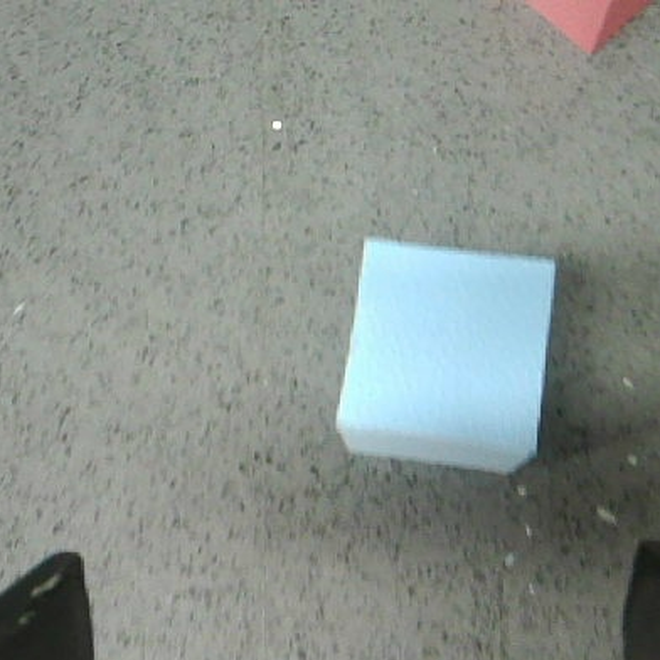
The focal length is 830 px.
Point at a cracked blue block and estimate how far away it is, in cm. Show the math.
Pixel: (448, 352)
Opposite edges: (350, 345), (544, 368)
Apparent span = √((544 − 350)² + (368 − 345)²) = 195 px
Actual span ≈ 5.9 cm
Distance = focal length × actual span ÷ apparent span = 830 × 5.9 ÷ 195 = 25.1 cm
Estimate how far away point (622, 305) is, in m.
0.315
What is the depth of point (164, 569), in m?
0.300
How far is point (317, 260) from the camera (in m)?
0.324
